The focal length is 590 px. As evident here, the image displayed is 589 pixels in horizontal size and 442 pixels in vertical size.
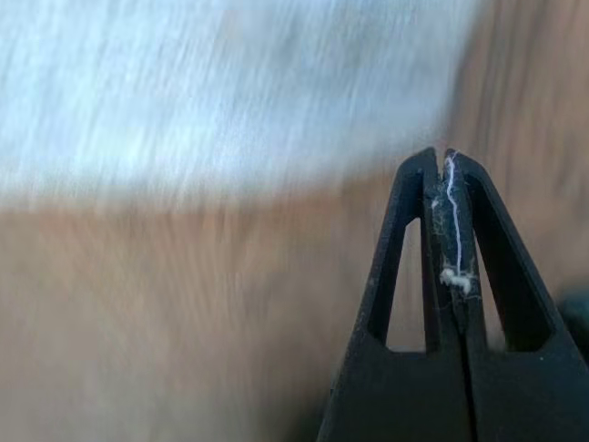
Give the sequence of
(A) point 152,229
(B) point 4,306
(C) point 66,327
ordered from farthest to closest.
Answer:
(C) point 66,327 → (B) point 4,306 → (A) point 152,229

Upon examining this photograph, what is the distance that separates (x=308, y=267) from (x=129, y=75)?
0.204 m

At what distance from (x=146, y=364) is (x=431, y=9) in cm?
36.6

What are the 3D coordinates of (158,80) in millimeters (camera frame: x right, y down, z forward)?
(-52, -55, 240)

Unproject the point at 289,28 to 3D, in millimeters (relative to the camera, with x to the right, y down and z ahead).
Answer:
(-2, -74, 227)

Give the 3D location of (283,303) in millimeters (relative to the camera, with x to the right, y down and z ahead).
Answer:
(-6, 61, 445)

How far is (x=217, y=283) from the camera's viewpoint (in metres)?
0.410

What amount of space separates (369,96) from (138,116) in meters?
0.098

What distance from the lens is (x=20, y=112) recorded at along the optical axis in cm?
24.6

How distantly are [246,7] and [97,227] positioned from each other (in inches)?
6.77

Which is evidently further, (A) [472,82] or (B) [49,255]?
(B) [49,255]

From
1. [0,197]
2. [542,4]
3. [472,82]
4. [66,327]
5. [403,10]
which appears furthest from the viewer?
[66,327]

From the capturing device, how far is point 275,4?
0.715ft

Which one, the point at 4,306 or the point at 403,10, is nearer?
the point at 403,10

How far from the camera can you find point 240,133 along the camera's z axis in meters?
0.272

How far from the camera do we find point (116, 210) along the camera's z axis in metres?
0.329

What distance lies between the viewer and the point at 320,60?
24.2 cm

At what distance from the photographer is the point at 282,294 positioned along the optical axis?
0.435 meters

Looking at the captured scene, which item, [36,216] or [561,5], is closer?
[561,5]

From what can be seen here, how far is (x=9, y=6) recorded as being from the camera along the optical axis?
0.695 feet

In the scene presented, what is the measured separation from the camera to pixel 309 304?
45.0 centimetres

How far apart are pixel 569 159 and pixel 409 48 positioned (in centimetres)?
16.5

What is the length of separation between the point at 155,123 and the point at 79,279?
0.526 ft
